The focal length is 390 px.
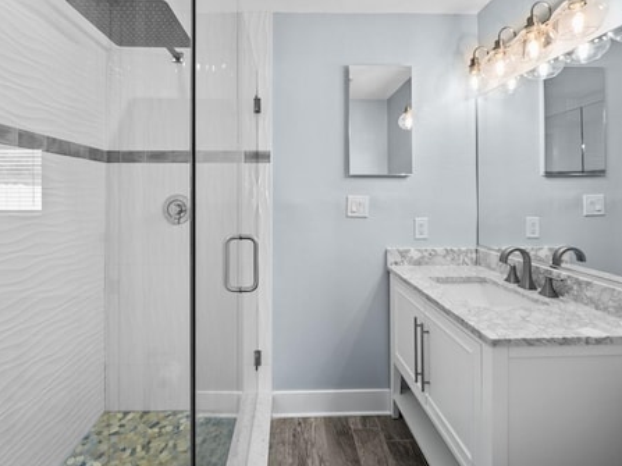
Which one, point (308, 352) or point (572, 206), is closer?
point (572, 206)

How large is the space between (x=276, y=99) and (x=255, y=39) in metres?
0.37

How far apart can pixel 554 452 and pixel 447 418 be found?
0.37 metres

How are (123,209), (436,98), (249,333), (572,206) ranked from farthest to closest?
(436,98), (249,333), (572,206), (123,209)

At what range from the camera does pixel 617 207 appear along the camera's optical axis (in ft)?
4.85

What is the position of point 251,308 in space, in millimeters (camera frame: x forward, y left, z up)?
(2049, 319, -388)

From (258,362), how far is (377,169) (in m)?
1.34

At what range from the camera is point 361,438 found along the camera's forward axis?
2144 millimetres

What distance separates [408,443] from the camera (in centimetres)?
211

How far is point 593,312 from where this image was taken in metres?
1.54

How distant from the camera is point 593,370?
51.8 inches

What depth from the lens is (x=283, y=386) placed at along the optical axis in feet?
7.83

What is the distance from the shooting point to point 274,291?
2372mm

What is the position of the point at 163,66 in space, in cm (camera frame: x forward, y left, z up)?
(69, 27, 31)

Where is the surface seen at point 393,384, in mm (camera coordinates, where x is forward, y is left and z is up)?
(2336, -462, -868)

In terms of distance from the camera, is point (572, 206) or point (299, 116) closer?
point (572, 206)

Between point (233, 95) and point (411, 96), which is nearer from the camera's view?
point (233, 95)

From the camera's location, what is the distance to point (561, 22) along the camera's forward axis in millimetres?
1670

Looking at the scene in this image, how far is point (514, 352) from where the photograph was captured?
1.29 meters

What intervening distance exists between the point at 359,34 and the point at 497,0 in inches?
29.8

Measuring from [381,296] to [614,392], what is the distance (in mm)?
1225

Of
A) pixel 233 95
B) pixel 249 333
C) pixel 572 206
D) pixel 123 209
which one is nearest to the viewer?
pixel 123 209

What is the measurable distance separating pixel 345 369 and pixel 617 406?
53.3 inches
